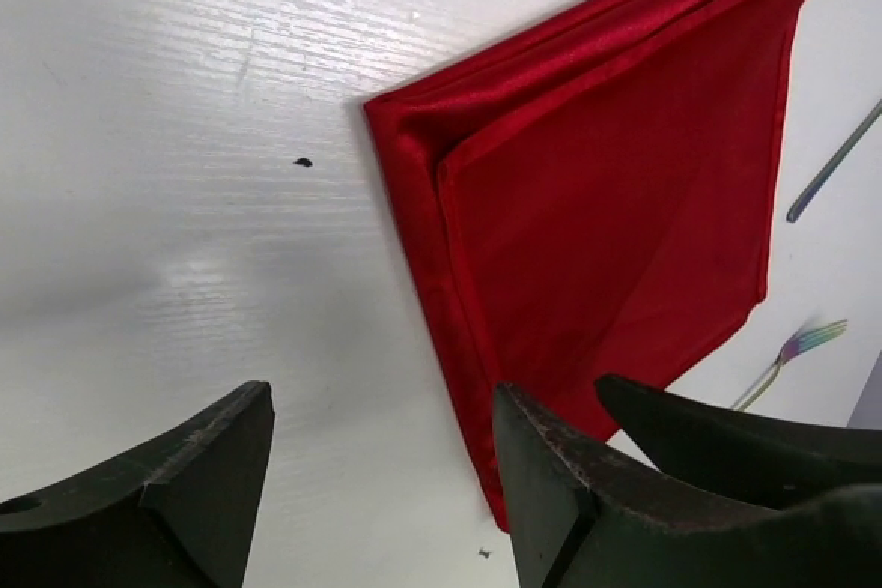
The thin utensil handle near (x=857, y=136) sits 41 centimetres from the gripper's fingertips.
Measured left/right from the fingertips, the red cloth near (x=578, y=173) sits 8 centimetres right.
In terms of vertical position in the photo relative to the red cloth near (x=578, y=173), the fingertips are further down.
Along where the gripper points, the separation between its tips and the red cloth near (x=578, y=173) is 13 centimetres.
